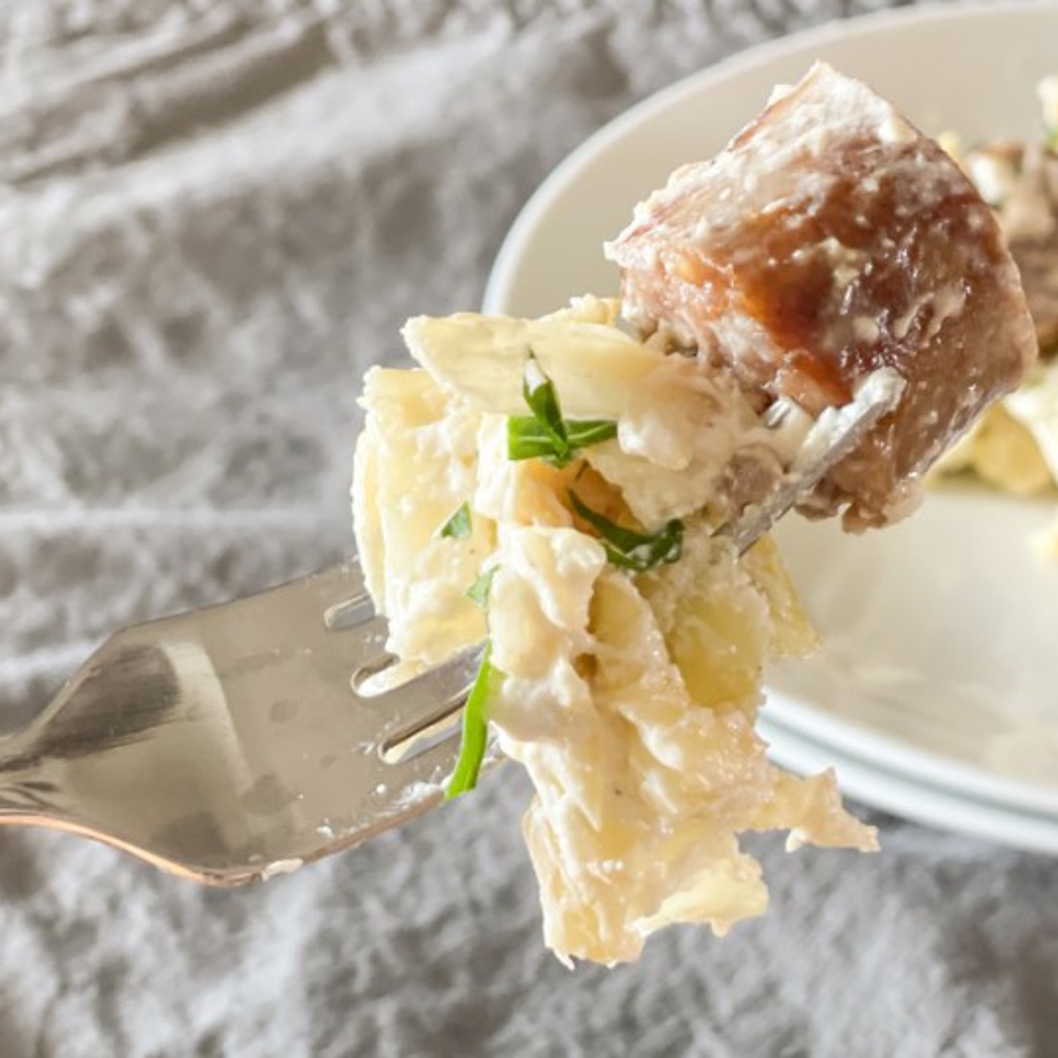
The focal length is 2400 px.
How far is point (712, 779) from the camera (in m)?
0.191
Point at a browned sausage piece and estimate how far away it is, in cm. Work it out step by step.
Location: (838, 278)
Endpoints: (722, 154), (972, 419)
Apparent size = sqrt((972 - 722)^2 + (419 - 154)^2) = 364 px
Physical size ≈ 2.9 cm
Depth = focal length * physical size / apparent size = 2400 * 2.9 / 364 = 19.1 cm
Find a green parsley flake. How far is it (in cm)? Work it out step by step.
Location: (472, 730)
Endpoints: (459, 797), (488, 646)
Apparent size = sqrt((488 - 459)^2 + (797 - 646)^2) = 154 px
Physical size ≈ 1.2 cm
Depth = focal length * physical size / apparent size = 2400 * 1.2 / 154 = 18.7 cm
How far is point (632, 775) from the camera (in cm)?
19.2
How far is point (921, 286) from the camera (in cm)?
19.1
